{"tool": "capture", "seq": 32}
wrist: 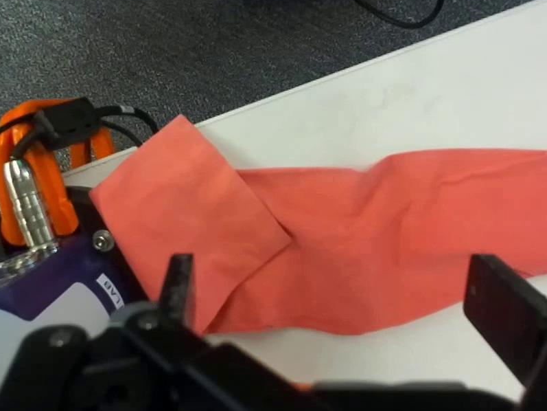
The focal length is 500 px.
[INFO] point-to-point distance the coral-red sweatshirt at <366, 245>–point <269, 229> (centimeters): 6
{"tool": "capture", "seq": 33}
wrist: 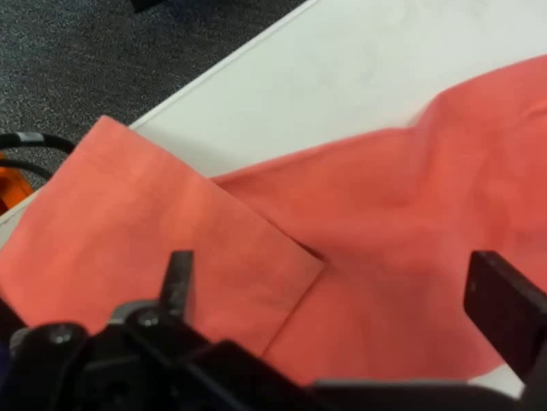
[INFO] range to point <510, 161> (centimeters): 20
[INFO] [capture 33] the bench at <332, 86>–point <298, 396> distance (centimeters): 15
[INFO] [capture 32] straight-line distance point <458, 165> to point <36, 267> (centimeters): 25
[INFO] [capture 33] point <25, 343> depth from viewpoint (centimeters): 10
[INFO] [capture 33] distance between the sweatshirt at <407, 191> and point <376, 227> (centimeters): 2
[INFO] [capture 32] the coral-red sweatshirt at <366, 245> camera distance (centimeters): 31
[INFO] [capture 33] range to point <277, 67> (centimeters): 21
